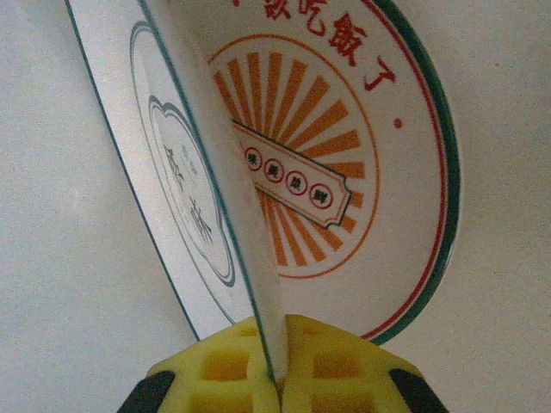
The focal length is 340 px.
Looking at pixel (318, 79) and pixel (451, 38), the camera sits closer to pixel (451, 38).
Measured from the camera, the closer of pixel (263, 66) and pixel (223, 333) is pixel (223, 333).
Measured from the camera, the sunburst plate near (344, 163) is 5.2 inches away.
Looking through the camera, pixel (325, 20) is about 4.6 inches away.
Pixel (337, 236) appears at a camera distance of 5.7 inches.
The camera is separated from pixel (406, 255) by 5.2 inches.
